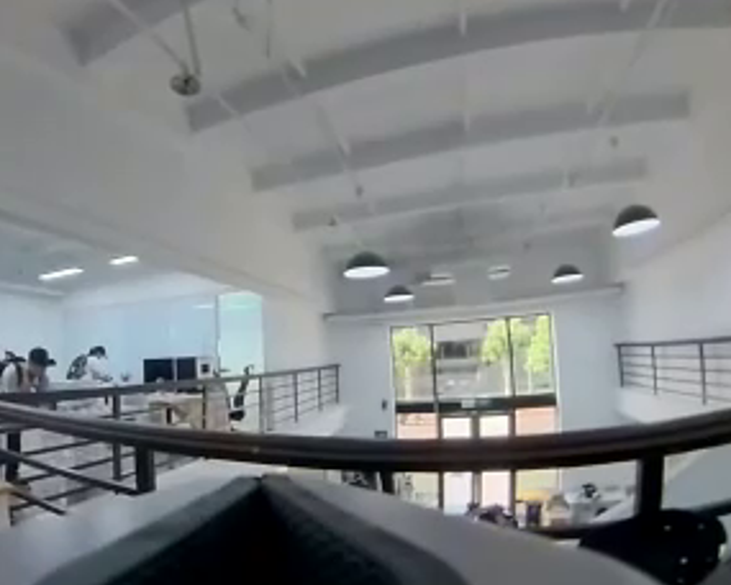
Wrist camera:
Please compute the straight-line distance between point (247, 132) and point (498, 8).
A: 10.93 metres
B: 2.55 metres
C: 5.28 metres
Answer: B
Point (32, 26) is how far from the camera?
A: 1.69 metres
B: 3.25 metres
Answer: A
Point (247, 132) — depth?
A: 6.03 metres
B: 3.61 metres
C: 2.16 metres
Answer: B
